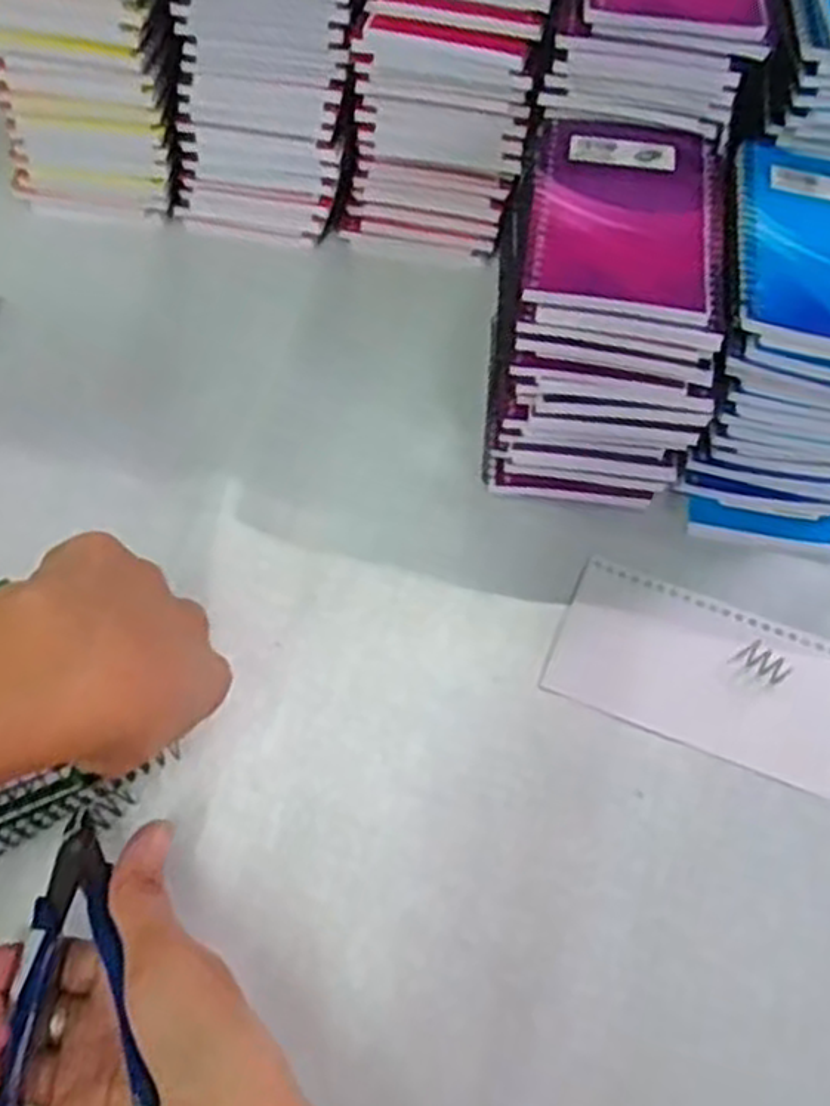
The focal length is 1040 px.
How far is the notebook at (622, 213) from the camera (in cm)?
48.2
